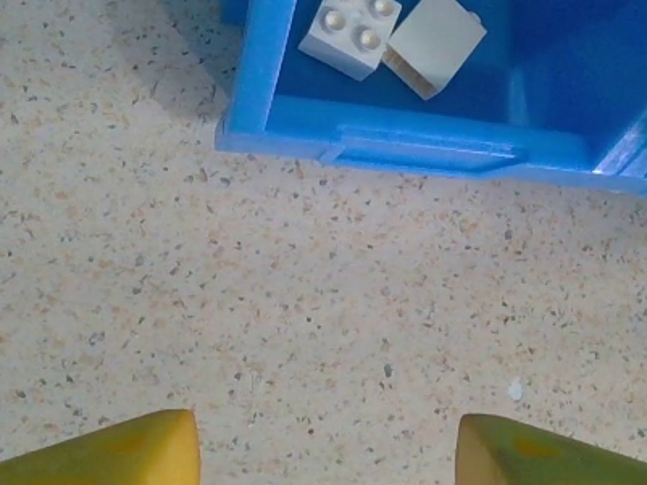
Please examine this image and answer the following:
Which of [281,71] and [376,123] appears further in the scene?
[281,71]

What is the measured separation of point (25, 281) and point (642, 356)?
28.2 centimetres

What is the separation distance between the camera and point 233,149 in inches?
9.06

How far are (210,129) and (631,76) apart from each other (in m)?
0.161

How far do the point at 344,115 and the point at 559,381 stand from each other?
17.1cm

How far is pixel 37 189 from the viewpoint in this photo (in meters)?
0.236

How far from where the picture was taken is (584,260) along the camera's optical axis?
304 mm

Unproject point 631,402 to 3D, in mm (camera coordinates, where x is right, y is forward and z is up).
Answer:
(149, 307, -77)

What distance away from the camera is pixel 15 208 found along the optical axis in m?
0.233

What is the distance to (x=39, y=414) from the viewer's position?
231 mm

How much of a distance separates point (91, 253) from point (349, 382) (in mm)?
117

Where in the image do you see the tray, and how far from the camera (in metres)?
[367, 139], 0.217 metres

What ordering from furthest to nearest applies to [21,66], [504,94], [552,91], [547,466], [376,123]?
[504,94] → [552,91] → [21,66] → [376,123] → [547,466]

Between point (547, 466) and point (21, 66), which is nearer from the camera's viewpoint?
point (547, 466)

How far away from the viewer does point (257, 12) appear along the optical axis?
0.548ft

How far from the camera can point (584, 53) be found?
0.244 meters

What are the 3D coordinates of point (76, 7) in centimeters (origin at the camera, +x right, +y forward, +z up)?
(-9.8, 24.3, 9.3)

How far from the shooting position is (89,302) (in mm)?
239
